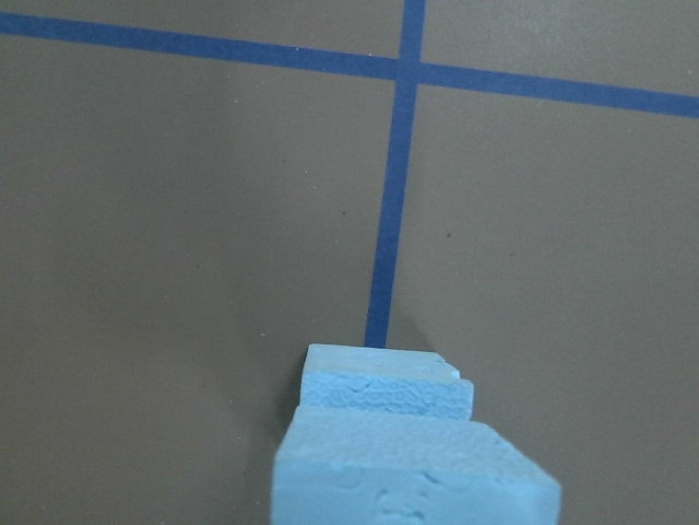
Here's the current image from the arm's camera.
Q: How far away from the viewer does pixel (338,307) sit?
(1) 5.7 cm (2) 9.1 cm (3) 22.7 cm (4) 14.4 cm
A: 3
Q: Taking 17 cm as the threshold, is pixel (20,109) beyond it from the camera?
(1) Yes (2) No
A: 1
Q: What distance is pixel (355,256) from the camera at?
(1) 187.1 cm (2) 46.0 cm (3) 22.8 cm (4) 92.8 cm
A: 3
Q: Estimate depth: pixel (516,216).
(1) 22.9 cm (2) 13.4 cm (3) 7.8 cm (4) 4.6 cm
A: 1
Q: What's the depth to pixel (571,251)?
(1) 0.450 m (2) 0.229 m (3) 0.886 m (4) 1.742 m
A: 2
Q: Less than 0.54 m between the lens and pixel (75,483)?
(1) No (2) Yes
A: 2
